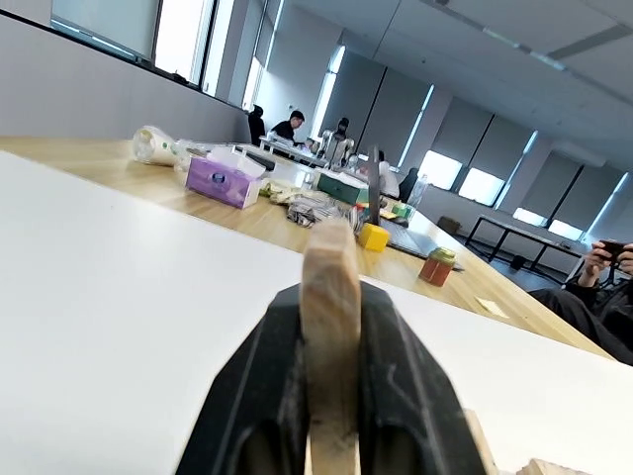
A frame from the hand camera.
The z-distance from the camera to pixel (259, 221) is 55 cm.
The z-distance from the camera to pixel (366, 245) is 63 cm.
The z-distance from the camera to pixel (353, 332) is 6 cm.
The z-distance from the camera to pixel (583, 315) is 92 cm.
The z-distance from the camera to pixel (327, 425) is 7 cm.
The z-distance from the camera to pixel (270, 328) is 7 cm.
